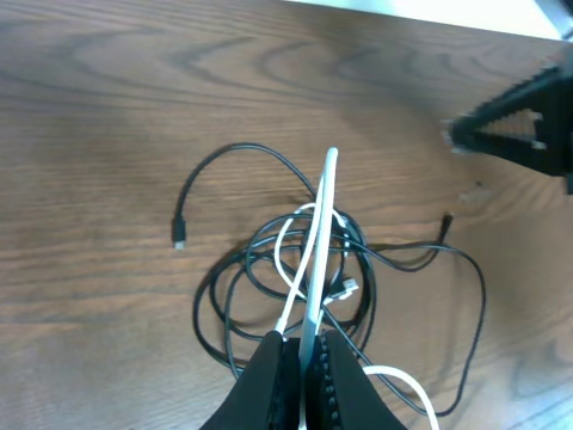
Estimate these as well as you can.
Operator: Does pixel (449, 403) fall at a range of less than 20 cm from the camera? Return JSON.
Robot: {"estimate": false}
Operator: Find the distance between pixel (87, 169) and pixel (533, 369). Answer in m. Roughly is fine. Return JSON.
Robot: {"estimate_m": 0.58}
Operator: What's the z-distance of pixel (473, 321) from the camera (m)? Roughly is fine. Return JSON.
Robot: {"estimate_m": 0.48}
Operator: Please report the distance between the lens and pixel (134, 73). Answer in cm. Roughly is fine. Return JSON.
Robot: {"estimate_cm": 40}
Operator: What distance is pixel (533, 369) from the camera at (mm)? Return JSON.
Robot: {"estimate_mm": 498}
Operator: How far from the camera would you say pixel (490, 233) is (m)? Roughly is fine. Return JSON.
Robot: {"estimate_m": 0.54}
